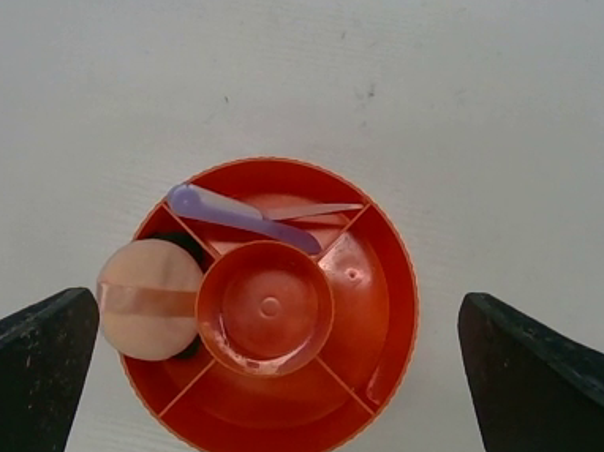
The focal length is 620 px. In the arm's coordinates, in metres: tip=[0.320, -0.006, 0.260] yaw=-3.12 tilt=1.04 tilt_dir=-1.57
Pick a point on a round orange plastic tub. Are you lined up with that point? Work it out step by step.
Round orange plastic tub: pixel (323, 326)
Going straight down, the gripper lands at: (275, 317)
Offset right in the picture ≈ 0.021 m
Offset up in the picture ≈ -0.004 m
Picture right, in the arm's axes = (cos(yaw), sin(yaw)) = (cos(-3.12), sin(-3.12)) = (-1.000, -0.022)
Picture up, in the arm's axes = (-sin(yaw), cos(yaw)) = (0.022, -1.000)
Move = offset right · picture right + offset up · picture up = 0.021 · (-1.000, -0.022) + (-0.004) · (0.022, -1.000) = (-0.021, 0.004) m
New position = tip + move = (0.320, -0.006) + (-0.021, 0.004) = (0.299, -0.002) m
Distance to move = √((-0.021)² + 0.004²) = 0.021 m
Lined up (within 0.02 m)? 0.021 ≥ 0.02, so no
